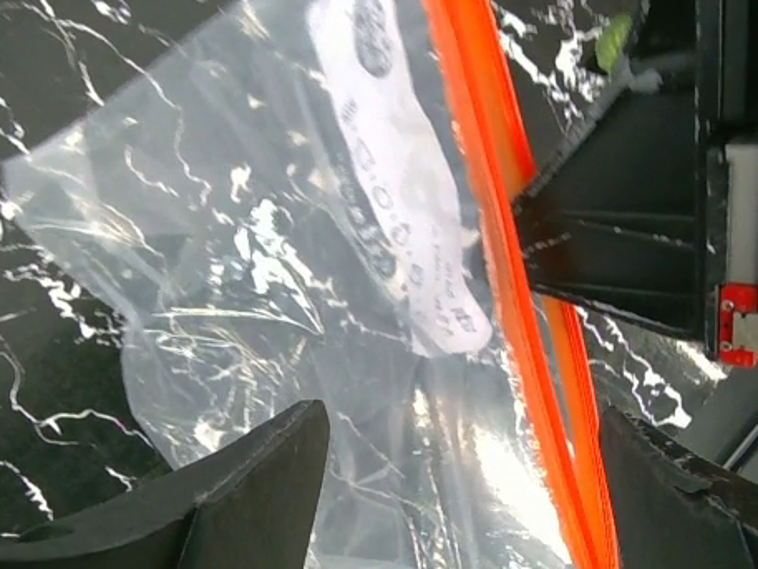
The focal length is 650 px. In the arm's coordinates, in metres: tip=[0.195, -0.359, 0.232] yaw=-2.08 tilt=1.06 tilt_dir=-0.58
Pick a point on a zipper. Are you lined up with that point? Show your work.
Zipper: at (490, 128)
Where the gripper would land, going straight down: (412, 444)
Gap right in the picture ≈ 0.008 m
Gap up in the picture ≈ 0.081 m
Picture right, in the arm's axes = (cos(yaw), sin(yaw)) = (cos(-2.08), sin(-2.08)) = (-0.487, -0.873)
Picture up, in the arm's axes = (-sin(yaw), cos(yaw)) = (0.873, -0.487)
Move = gap right · picture right + gap up · picture up = 0.008 · (-0.487, -0.873) + 0.081 · (0.873, -0.487) = (0.067, -0.046) m
Goal = tip + move = (0.195, -0.359) + (0.067, -0.046) = (0.262, -0.405) m
Distance to move = √(0.067² + (-0.046)²) = 0.081 m
Lined up (within 0.02 m)? 0.081 ≥ 0.02, so no
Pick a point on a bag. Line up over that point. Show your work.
Bag: at (282, 203)
Where the gripper would land, going straight down: (412, 444)
Gap right in the picture ≈ -0.079 m
Gap up in the picture ≈ 0.137 m
Picture right, in the arm's axes = (cos(yaw), sin(yaw)) = (cos(-2.08), sin(-2.08)) = (-0.487, -0.873)
Picture up, in the arm's axes = (-sin(yaw), cos(yaw)) = (0.873, -0.487)
Move = gap right · picture right + gap up · picture up = -0.079 · (-0.487, -0.873) + 0.137 · (0.873, -0.487) = (0.158, 0.002) m
Goal = tip + move = (0.195, -0.359) + (0.158, 0.002) = (0.353, -0.357) m
Distance to move = √(0.158² + 0.002²) = 0.158 m
Already lined up (within 0.02 m)? 0.158 ≥ 0.02, so no
